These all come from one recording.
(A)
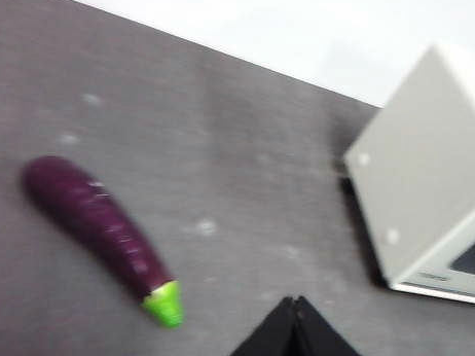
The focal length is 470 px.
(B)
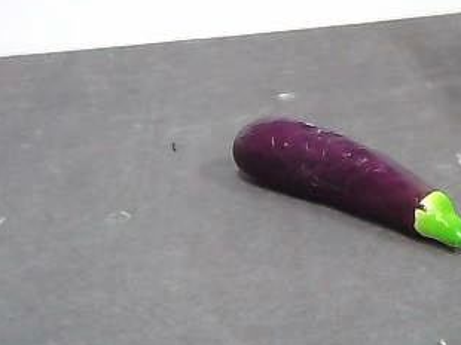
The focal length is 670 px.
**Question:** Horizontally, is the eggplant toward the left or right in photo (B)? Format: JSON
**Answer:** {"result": "right"}

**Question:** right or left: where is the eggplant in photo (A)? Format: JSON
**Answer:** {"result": "left"}

